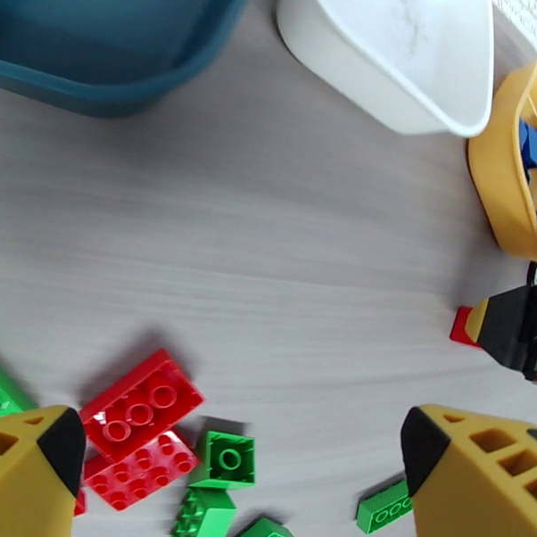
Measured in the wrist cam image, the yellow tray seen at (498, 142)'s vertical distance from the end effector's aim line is 64 millimeters up.
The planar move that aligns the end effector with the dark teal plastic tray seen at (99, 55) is 73 millimeters to the left and 105 millimeters up.
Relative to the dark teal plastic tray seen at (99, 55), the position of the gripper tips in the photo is lower.
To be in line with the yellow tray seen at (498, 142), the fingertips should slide 214 millimeters to the right.
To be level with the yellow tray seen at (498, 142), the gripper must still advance 186 millimeters.
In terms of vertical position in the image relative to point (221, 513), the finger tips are further up.
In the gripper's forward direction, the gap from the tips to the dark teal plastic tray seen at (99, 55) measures 147 millimeters.
